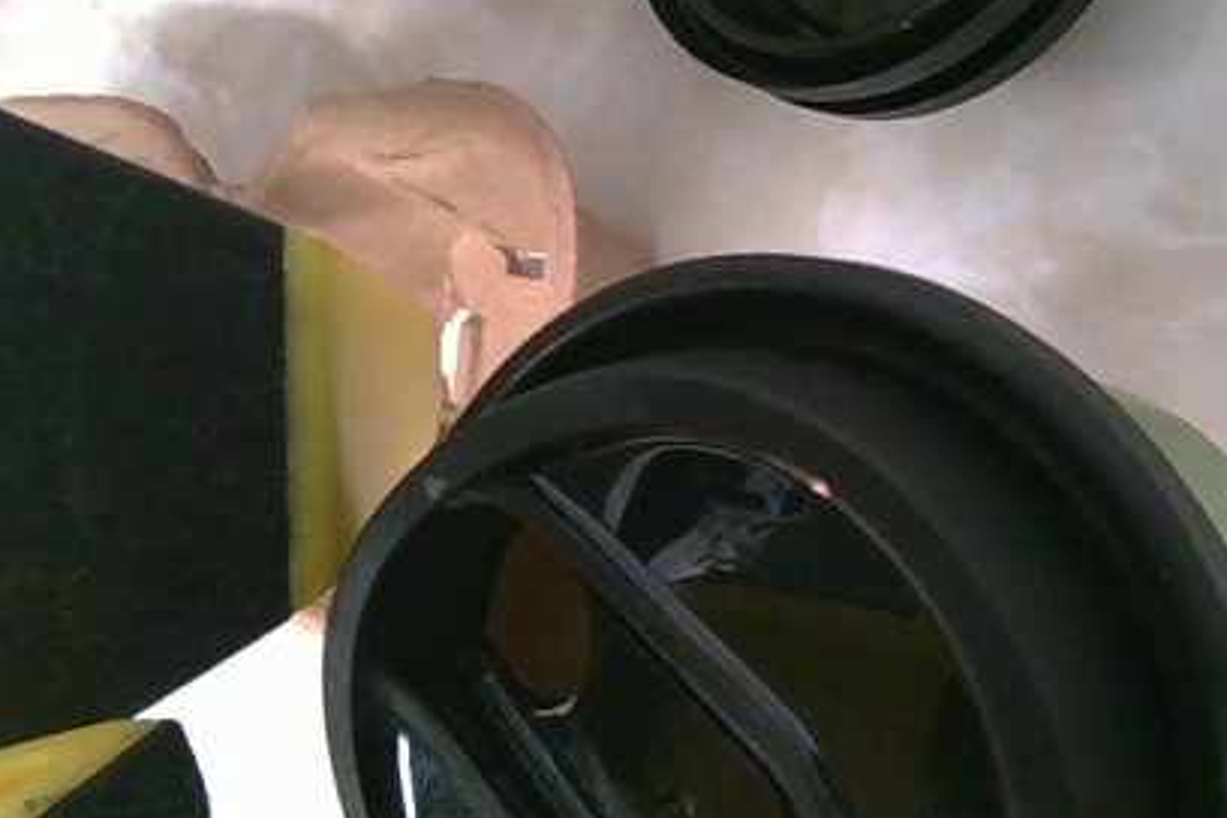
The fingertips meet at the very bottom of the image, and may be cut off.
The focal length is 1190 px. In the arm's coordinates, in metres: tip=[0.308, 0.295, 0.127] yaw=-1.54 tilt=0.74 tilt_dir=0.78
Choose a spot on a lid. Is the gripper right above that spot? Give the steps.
Lid: at (801, 687)
Where the gripper would land: (778, 781)
Error right in the picture ≈ 0.001 m
Error up in the picture ≈ 0.007 m
Picture right, in the arm's axes = (cos(yaw), sin(yaw)) = (cos(-1.54), sin(-1.54)) = (0.031, -1.000)
Picture up, in the arm's axes = (-sin(yaw), cos(yaw)) = (1.000, 0.031)
Move = error right · picture right + error up · picture up = 0.001 · (0.031, -1.000) + 0.007 · (1.000, 0.031) = (0.007, -0.001) m
New position = tip + move = (0.308, 0.295) + (0.007, -0.001) = (0.315, 0.294) m
Length of the move = √(0.007² + (-0.001)²) = 0.007 m
Lined up (within 0.02 m)? 0.007 < 0.02, so yes
